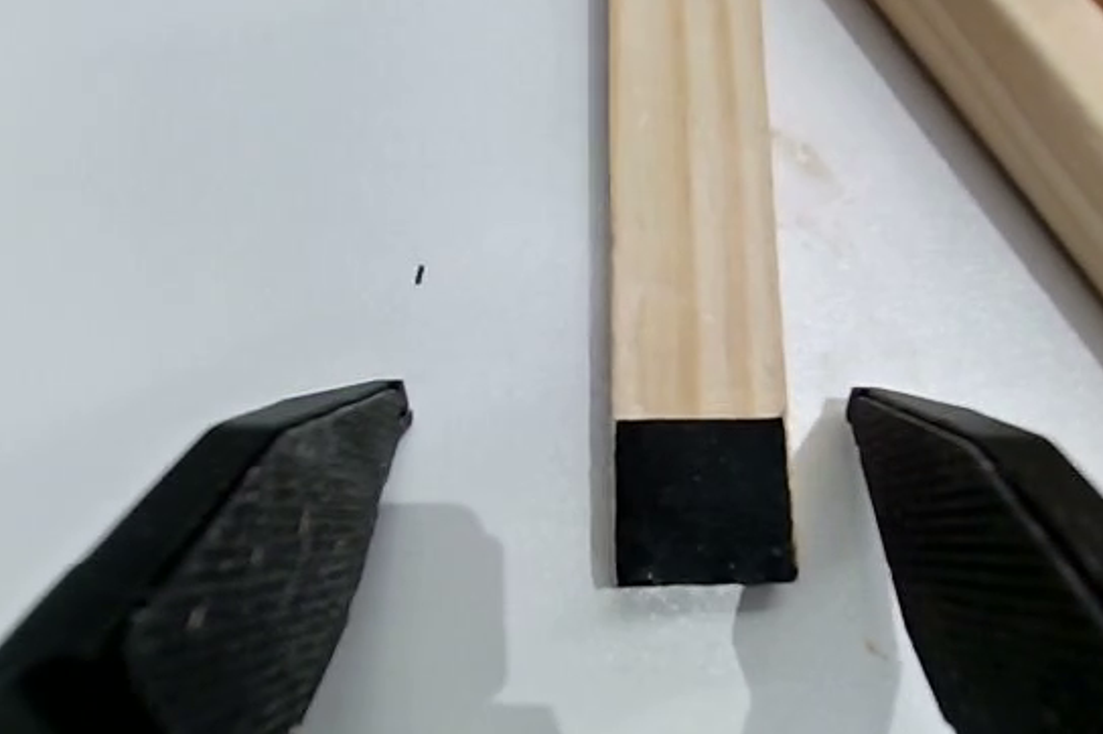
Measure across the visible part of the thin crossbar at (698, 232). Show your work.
Actual size: about 2.7 cm
Edges: (610, 235), (774, 231)
Size in the image = sqrt((774 - 610)^2 + (235 - 231)^2) = 164 px
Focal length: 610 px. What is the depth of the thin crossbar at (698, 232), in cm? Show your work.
Depth = focal length * actual size / size in the image = 610 * 2.7 / 164 = 10.0 cm
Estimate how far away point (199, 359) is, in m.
0.104
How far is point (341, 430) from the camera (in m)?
0.078
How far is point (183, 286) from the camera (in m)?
0.107
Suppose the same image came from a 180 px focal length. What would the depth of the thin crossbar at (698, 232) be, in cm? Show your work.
Depth = focal length * actual size / size in the image = 180 * 2.7 / 164 = 3.0 cm
